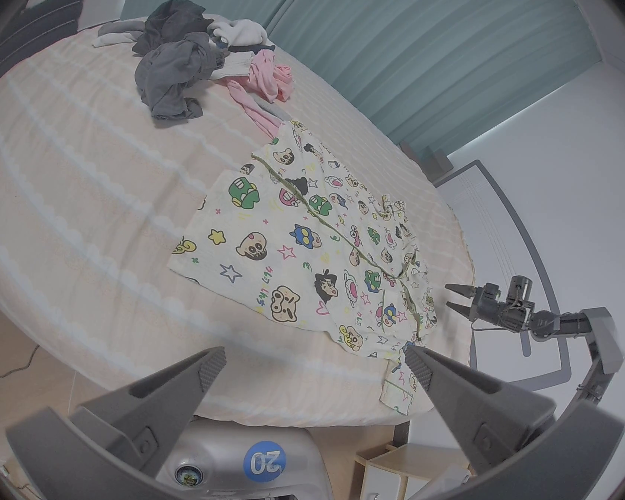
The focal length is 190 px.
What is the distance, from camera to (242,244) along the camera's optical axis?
9.72 inches

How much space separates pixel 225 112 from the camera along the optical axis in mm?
326

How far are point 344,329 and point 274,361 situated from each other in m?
0.13

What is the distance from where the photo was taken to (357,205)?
0.47 metres

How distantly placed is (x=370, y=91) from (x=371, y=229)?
133.0 centimetres

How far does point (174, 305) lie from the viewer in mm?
171

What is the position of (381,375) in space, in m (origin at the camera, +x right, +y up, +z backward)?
(0.126, -0.230, -0.302)

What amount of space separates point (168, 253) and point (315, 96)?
2.776ft

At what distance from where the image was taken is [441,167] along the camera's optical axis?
129.4cm

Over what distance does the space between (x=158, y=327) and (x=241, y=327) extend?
0.09 metres

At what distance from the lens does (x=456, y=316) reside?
1.837 feet

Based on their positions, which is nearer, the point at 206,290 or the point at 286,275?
the point at 206,290

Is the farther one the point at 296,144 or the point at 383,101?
the point at 383,101

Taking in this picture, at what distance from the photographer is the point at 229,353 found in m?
0.19

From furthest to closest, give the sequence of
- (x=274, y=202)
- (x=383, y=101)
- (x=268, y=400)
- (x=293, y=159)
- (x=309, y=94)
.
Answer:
(x=383, y=101) → (x=309, y=94) → (x=293, y=159) → (x=274, y=202) → (x=268, y=400)

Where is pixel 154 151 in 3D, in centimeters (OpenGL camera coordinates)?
(-22.7, 14.3, -21.1)

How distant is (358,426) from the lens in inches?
11.00

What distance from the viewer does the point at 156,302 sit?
6.31 inches

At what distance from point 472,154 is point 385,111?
786 millimetres

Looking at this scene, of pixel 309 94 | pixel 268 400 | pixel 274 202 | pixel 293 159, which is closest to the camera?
pixel 268 400

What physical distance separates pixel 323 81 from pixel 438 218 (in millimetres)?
980

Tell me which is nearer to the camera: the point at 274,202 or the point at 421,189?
the point at 274,202

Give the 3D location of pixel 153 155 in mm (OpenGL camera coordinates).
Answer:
(-225, 134, -208)
